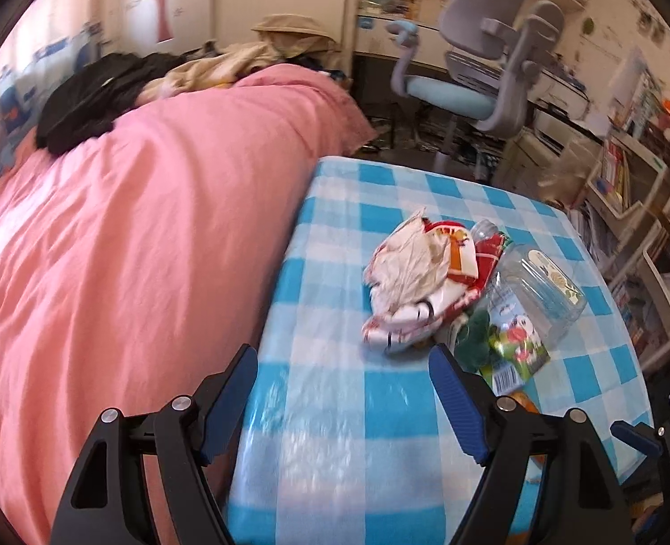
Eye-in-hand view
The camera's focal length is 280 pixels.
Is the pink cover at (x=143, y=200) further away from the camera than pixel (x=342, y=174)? no
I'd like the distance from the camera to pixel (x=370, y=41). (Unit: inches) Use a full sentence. The camera is separated from pixel (x=370, y=41) by 34.0 inches.
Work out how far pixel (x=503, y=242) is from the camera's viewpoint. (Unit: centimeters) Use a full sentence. The camera sees pixel (x=503, y=242) at a depth of 19.2 centimeters.
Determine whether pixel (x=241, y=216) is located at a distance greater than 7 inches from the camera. yes
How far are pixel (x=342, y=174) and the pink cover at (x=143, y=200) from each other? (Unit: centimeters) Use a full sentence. The straight-line distance between pixel (x=342, y=174) and the pink cover at (x=143, y=200) is 27.6 centimeters.
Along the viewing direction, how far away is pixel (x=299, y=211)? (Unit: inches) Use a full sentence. The distance between the lens and pixel (x=299, y=211) is 13.2 inches.
